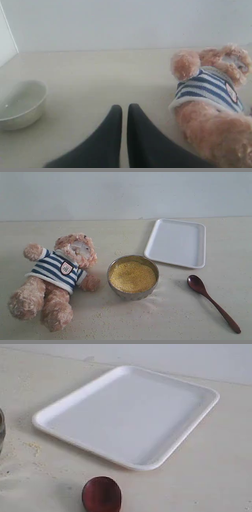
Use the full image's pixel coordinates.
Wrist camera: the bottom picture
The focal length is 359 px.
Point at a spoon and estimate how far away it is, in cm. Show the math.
Location: (101, 499)
Edges: (82, 500), (121, 500)
Size in the image = 121 − 82 = 39 px
Physical size ≈ 4.1 cm
Depth = focal length × physical size ÷ size in the image = 359 × 4.1 ÷ 39 = 37.7 cm
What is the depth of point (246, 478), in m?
0.436
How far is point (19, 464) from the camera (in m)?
0.429
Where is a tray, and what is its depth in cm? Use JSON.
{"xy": [127, 414], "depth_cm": 53.9}
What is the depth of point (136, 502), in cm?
38.7
